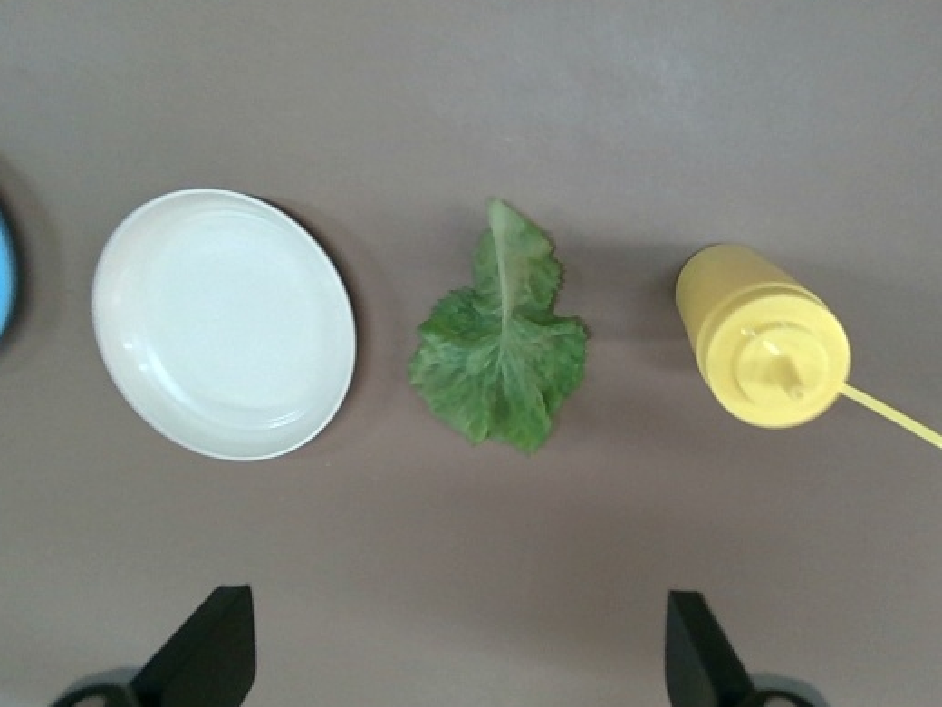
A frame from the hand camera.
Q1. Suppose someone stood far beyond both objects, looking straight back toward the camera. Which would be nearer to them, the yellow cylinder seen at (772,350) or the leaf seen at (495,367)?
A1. the leaf

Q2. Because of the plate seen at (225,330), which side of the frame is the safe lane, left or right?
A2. right

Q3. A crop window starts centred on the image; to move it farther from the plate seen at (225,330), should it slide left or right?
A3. right

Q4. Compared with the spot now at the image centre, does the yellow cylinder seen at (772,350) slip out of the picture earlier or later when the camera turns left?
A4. earlier

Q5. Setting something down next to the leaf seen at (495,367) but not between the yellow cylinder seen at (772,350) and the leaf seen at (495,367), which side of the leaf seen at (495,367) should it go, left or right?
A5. left

